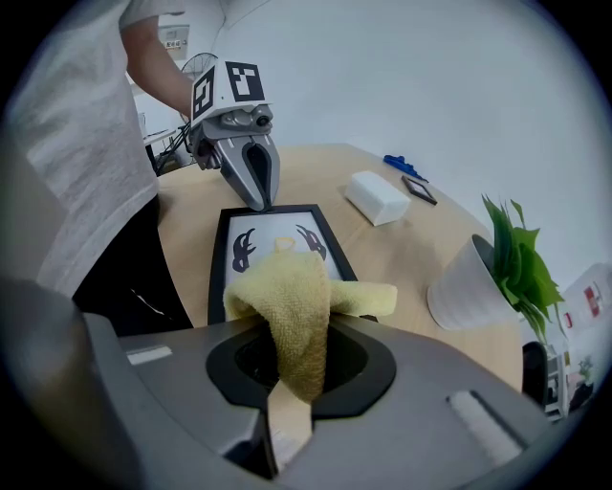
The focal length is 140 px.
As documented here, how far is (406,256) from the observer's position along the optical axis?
212 millimetres

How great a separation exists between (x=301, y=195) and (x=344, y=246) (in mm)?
136

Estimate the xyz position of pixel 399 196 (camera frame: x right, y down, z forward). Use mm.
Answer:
(169, -80, 231)

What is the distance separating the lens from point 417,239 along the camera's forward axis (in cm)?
24.9

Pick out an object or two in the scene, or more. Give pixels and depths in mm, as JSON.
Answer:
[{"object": "yellow cloth", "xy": [296, 296], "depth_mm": 78}]

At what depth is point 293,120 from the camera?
0.972 metres

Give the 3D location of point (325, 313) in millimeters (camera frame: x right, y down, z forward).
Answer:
(11, 43, 80)

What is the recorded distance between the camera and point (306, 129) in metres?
0.953

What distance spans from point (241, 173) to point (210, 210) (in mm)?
95

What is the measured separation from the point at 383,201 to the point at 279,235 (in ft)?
0.561

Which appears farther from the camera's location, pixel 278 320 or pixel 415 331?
pixel 415 331

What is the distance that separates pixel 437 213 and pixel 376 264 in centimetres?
38.9

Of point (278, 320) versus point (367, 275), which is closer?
point (278, 320)

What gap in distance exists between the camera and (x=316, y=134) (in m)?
0.931

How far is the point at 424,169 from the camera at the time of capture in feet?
2.020

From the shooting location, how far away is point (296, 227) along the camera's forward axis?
0.658ft

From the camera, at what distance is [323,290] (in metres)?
0.086
